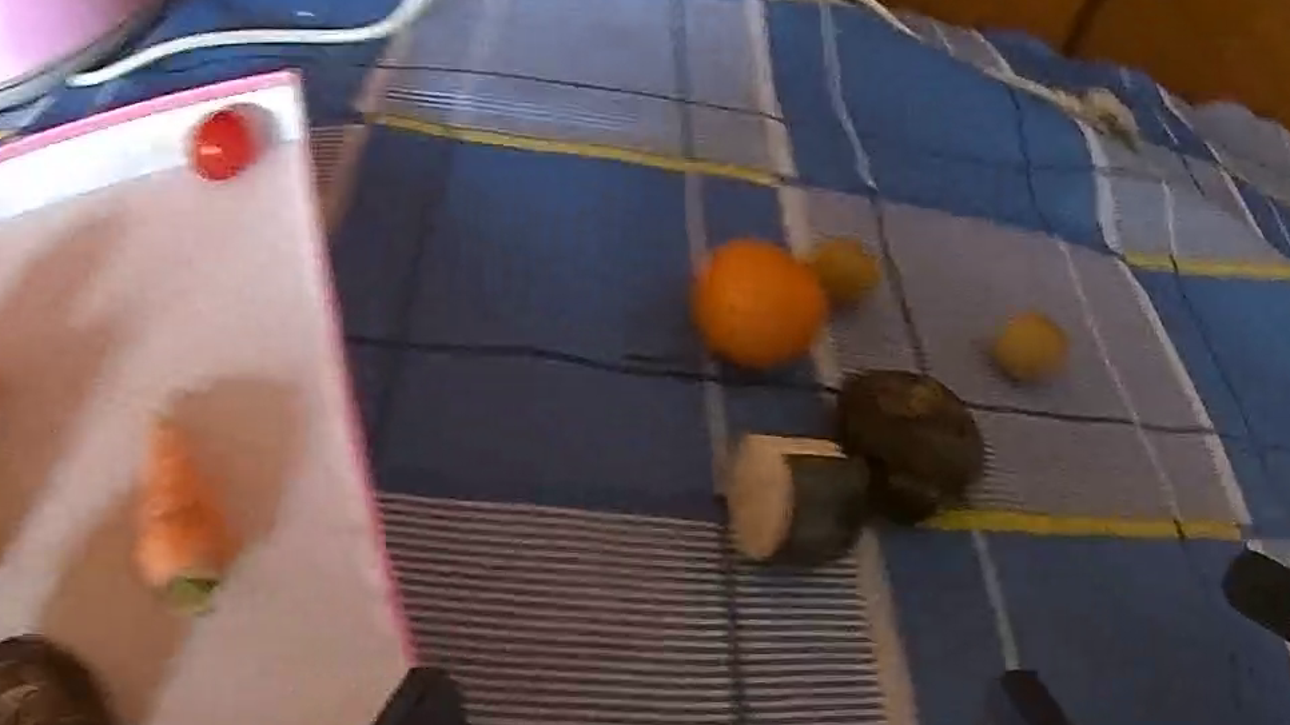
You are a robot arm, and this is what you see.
To switch this shot from landscape to portrait, suppose you rotate it a quarter turn to the right, clockwise. Would the small tan fruit seen at (1028, 347) then sit above or below the small orange fruit seen at (753, 299)?
below

Which vertical line of a 3x3 composition grid lies closer to the pink tray seen at (123, 287): left or right?
left

Scanning the image column by column from right to left, which do you reach first, the small orange fruit seen at (753, 299) or the small tan fruit seen at (1028, 347)?
the small tan fruit

